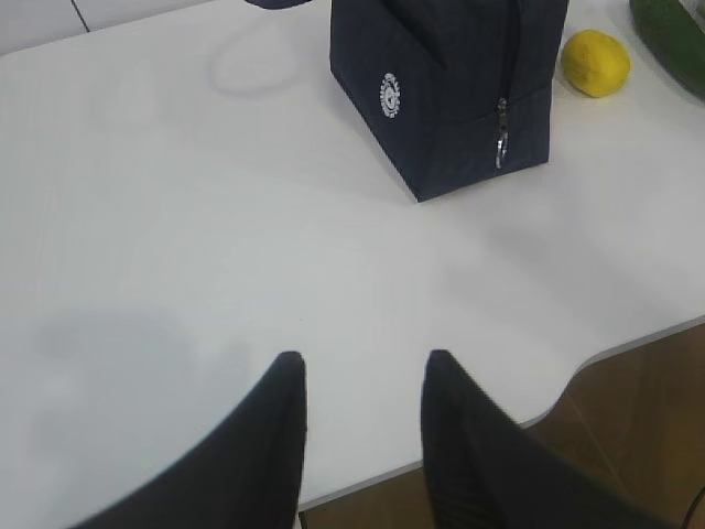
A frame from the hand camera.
How far does the bag @ [441, 99] lie from the point of view of this shot?
About 0.387m
The surface at [125, 284] closer than 0.81m to the lens? Answer yes or no.
Yes
the depth at the surface at [400, 409]?
About 0.363m
